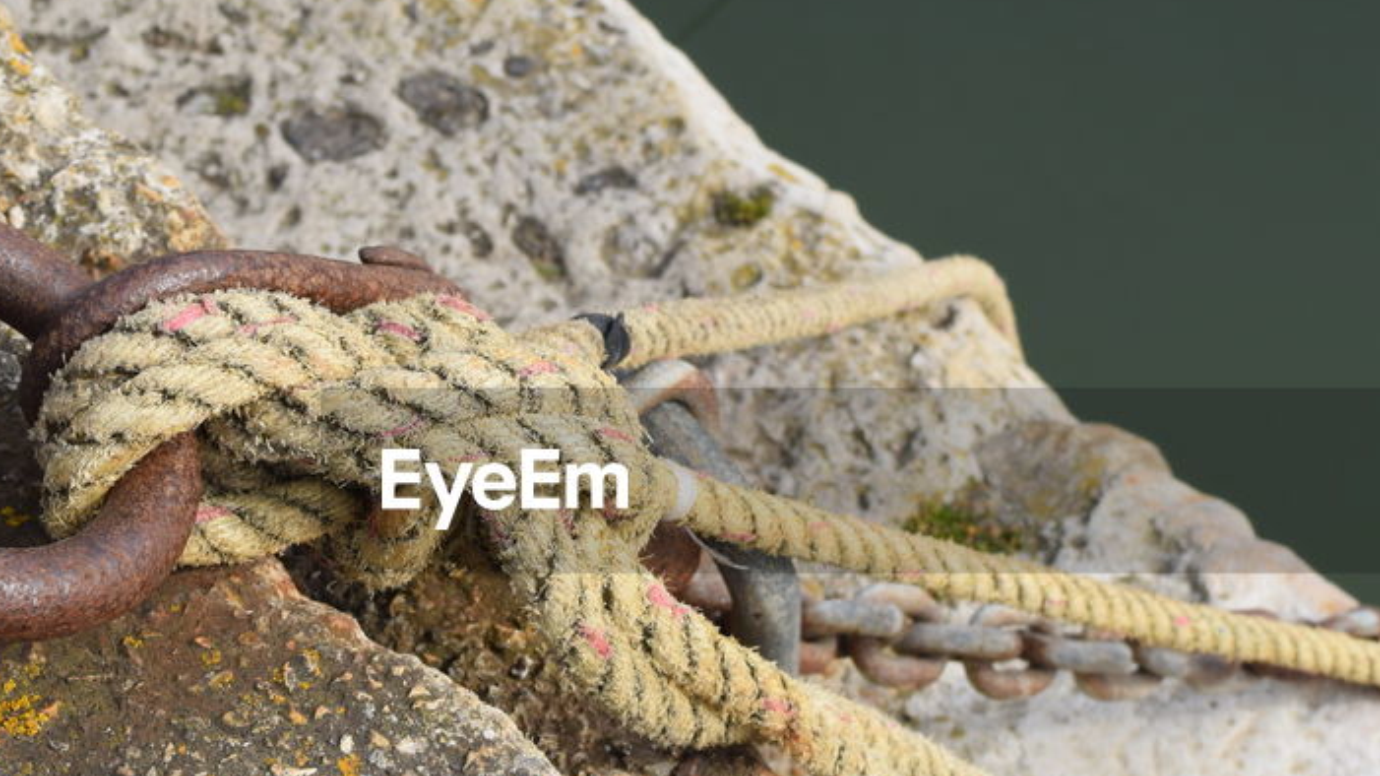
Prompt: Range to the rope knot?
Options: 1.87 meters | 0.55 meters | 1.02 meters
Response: 1.02 meters

